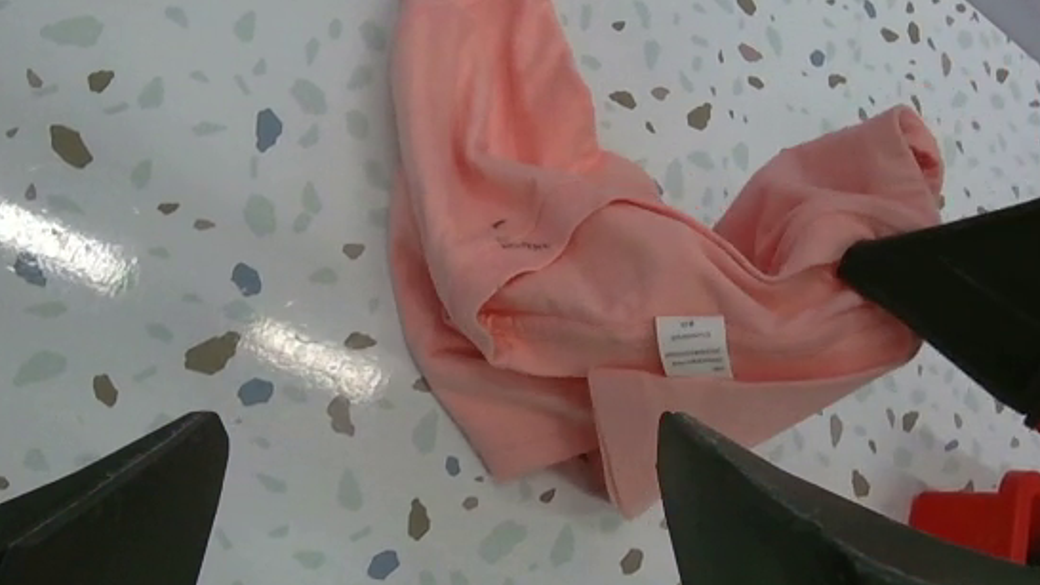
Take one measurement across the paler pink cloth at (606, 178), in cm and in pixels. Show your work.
Physical span: about 23.0 cm
Edge pixels: (398, 174), (940, 187)
Span in pixels = sqrt((940 - 398)^2 + (187 - 174)^2) = 542 px
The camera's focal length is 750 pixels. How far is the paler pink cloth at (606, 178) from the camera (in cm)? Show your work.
Depth = focal length * physical span / span in pixels = 750 * 23.0 / 542 = 31.8 cm
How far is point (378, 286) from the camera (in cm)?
36.5
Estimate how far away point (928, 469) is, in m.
0.513
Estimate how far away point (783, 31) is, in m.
0.515
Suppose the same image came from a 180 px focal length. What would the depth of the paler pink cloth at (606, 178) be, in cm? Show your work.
Depth = focal length * physical span / span in pixels = 180 * 23.0 / 542 = 7.6 cm
